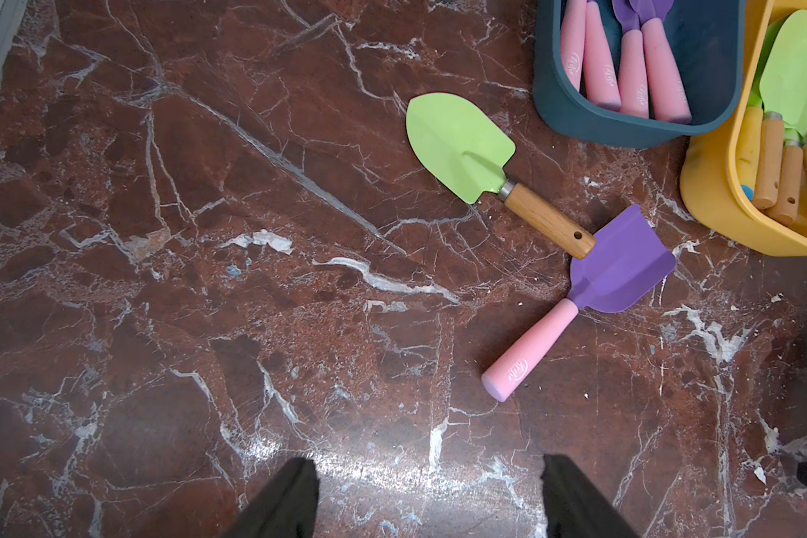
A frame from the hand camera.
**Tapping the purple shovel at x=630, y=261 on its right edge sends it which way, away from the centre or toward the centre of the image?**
toward the centre

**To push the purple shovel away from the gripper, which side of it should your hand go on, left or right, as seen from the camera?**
left

